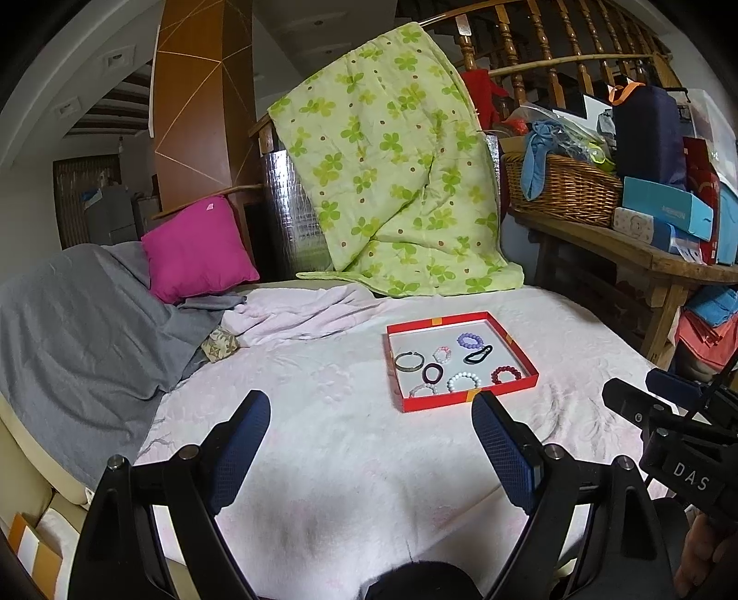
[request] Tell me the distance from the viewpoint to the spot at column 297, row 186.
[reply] 1123 mm, roughly.
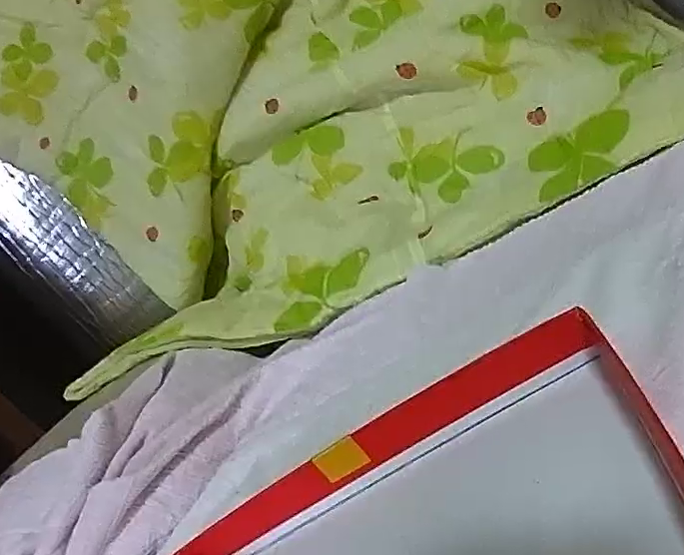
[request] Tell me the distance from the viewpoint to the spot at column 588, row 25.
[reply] 609 mm, roughly.
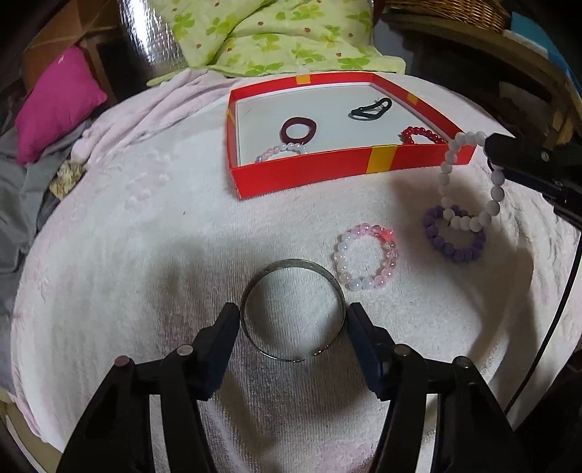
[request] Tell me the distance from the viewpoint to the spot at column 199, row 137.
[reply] 269 mm, roughly.
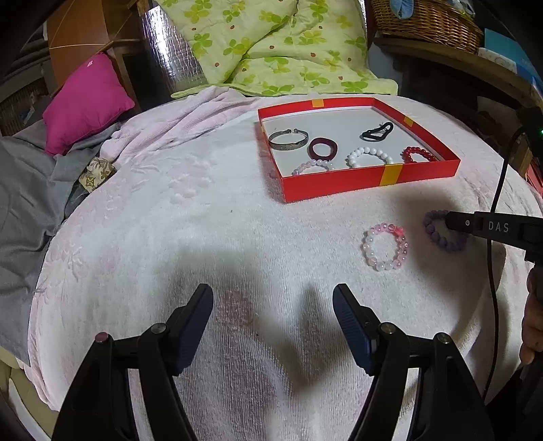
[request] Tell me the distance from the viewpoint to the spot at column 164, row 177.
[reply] 311 mm, roughly.
